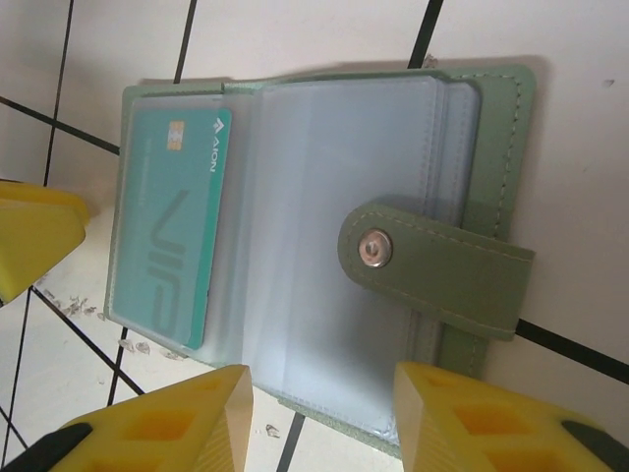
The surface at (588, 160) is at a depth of 3 inches.
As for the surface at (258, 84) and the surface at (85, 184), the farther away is the surface at (85, 184).
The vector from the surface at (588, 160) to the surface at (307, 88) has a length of 3 inches.
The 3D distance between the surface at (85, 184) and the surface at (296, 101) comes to 6 inches.
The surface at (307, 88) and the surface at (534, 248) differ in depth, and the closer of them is the surface at (534, 248).
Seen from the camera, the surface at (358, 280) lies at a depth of 4 inches.
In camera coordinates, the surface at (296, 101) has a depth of 4 inches.
